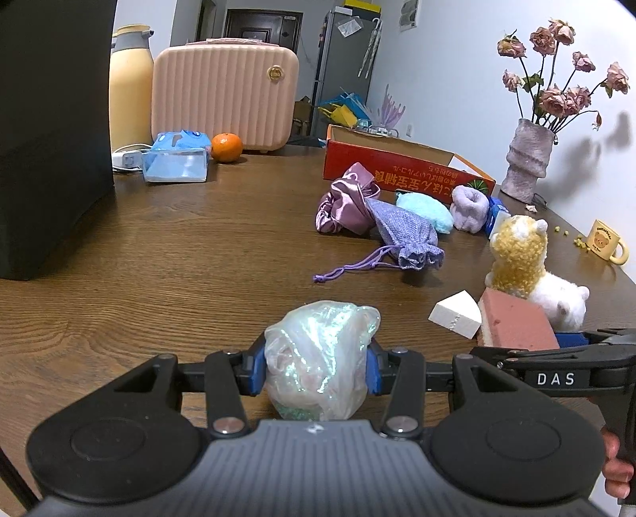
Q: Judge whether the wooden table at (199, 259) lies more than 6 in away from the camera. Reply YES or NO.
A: YES
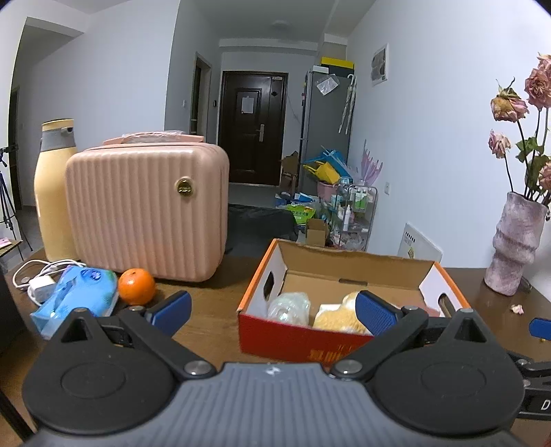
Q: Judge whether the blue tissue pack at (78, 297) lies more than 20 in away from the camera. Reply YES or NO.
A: NO
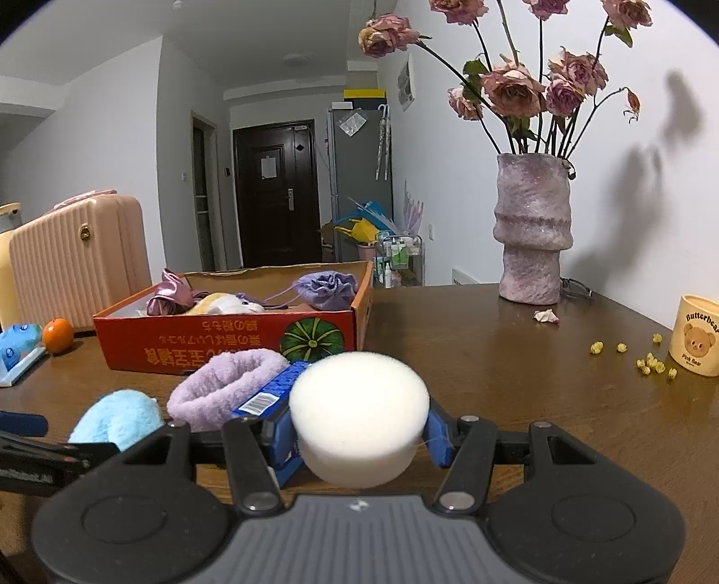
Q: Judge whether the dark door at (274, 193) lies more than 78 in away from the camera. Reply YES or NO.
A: YES
